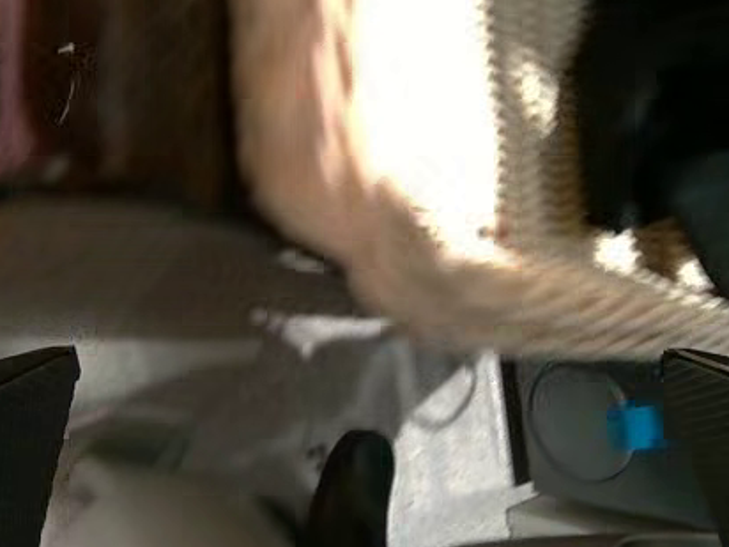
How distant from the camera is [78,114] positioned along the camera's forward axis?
0.417 ft

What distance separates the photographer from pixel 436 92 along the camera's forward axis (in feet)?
0.683

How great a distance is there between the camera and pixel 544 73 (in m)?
0.243

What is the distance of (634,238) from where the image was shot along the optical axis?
276 mm

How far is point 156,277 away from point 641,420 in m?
0.405

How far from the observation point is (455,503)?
0.661m

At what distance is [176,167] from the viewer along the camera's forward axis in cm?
14.3

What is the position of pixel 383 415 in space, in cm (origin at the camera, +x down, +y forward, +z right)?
(13.0, 63.4, 1.6)

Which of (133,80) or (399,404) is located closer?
(133,80)

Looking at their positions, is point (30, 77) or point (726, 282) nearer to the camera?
point (30, 77)

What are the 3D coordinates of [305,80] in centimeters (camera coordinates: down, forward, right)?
(-3.6, 13.0, -1.1)

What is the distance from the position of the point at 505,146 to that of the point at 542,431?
0.485 m

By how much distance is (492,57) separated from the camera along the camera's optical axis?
0.224 meters

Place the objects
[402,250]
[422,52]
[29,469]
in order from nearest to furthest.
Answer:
1. [29,469]
2. [402,250]
3. [422,52]

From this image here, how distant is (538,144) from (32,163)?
0.549 ft

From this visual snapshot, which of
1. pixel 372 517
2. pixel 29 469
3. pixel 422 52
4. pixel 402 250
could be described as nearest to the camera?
pixel 29 469

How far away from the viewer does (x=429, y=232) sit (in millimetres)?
122

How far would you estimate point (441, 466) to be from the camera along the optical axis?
2.155 ft

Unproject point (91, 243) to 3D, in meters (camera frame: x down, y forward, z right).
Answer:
(-0.023, 0.497, -0.202)

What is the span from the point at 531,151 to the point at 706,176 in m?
0.069

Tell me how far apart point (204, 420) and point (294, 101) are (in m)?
0.423

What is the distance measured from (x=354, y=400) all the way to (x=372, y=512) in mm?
104
